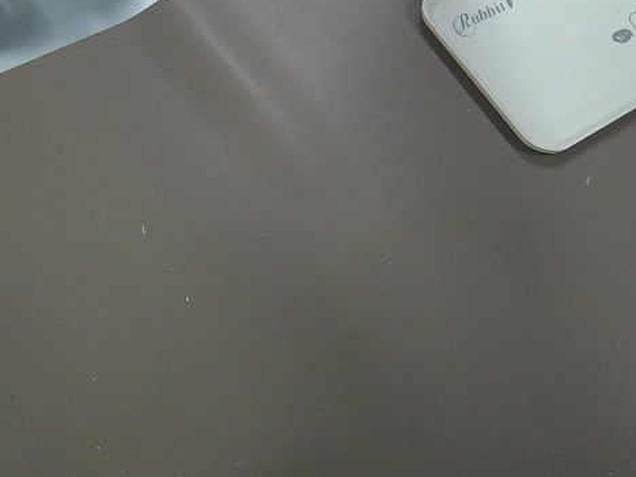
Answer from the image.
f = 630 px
Q: Guess how far the spot at pixel (295,182) is from the lens.
A: 56.9 centimetres
Q: Depth estimate for the spot at pixel (16,166), please.
A: 53.1 centimetres
Q: Roughly how much farther back than the spot at pixel (374,343) is the spot at pixel (358,74)?
A: 10.0 centimetres
Q: Is the spot at pixel (175,287) in excess of 70 centimetres from the lens? Answer yes or no.
A: No
Q: How far from the spot at pixel (175,287) is the spot at pixel (374,343)?
A: 16.9 centimetres
Q: camera to the spot at pixel (534,347) distance pls
A: 54.9 centimetres
